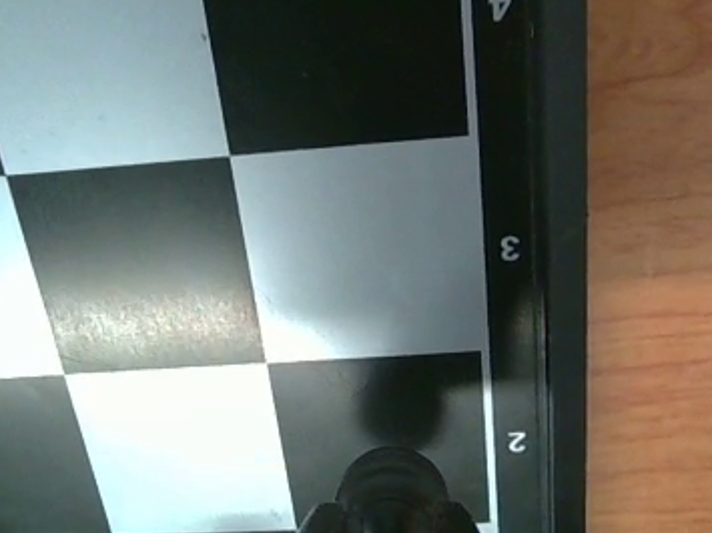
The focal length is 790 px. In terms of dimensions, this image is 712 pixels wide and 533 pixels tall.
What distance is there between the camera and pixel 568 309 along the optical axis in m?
0.109

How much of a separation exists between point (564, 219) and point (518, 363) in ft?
0.074

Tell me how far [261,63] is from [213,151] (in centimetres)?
1.4

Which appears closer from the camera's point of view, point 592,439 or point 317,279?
point 317,279

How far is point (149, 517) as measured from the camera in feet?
0.428

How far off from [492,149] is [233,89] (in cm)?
3.4

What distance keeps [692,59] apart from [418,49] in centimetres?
4.2

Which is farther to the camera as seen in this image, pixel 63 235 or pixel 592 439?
pixel 592 439

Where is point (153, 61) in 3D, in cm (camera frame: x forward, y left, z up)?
(10.1, 2.6, 2.6)

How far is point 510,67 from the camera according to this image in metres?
0.097

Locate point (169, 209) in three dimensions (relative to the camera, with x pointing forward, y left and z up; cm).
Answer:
(10.9, 2.5, 0.8)

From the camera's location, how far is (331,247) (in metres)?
0.109

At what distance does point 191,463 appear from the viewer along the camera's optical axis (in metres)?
0.125

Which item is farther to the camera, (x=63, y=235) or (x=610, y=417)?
(x=610, y=417)

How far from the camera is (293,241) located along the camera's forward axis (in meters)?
0.109

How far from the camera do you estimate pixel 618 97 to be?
0.113 meters

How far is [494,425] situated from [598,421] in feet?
0.089

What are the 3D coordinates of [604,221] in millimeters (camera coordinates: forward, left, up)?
(120, -39, 7)

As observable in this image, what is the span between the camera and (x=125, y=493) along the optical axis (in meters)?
0.129

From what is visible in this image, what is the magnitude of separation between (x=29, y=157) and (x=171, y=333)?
0.031m

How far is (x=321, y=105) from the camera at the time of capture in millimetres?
101
